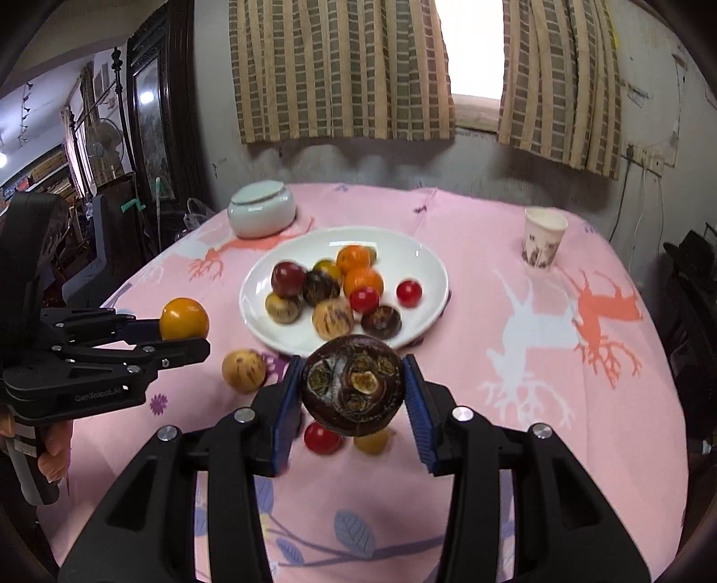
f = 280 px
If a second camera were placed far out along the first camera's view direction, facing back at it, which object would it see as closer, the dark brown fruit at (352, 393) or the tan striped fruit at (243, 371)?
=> The tan striped fruit.
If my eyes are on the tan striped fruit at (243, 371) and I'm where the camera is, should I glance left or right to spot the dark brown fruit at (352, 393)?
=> Right.
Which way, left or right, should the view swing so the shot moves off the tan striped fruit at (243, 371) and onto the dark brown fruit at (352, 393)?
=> Right.
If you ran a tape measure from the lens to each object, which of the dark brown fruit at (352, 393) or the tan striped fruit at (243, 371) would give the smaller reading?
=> The dark brown fruit.
